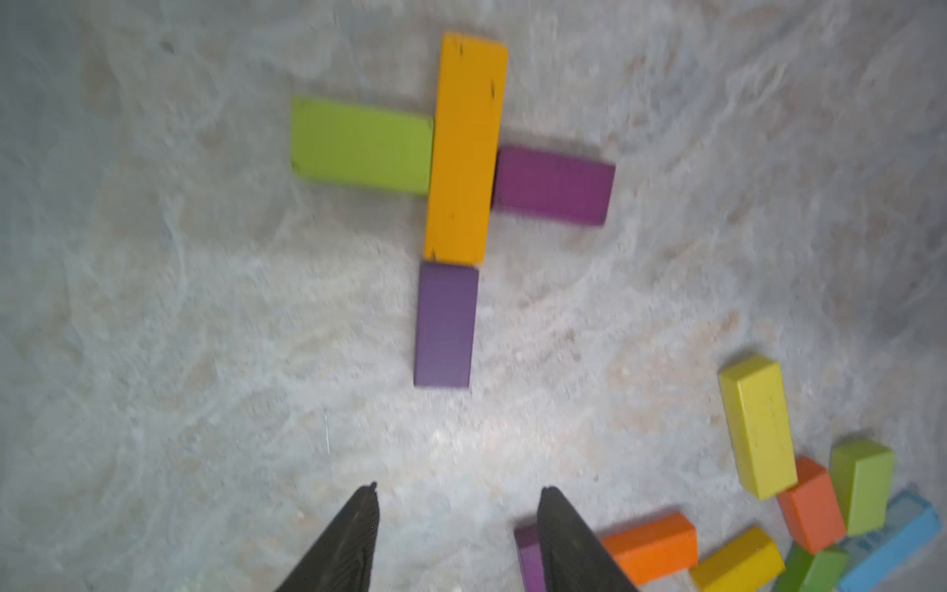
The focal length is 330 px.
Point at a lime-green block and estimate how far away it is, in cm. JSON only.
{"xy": [353, 144], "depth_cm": 14.3}
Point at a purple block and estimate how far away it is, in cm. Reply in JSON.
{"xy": [547, 186], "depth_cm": 15.8}
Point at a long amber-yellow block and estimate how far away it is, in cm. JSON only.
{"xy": [471, 83], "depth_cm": 14.4}
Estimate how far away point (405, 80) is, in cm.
15.2
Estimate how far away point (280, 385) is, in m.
0.17
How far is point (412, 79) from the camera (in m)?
0.15
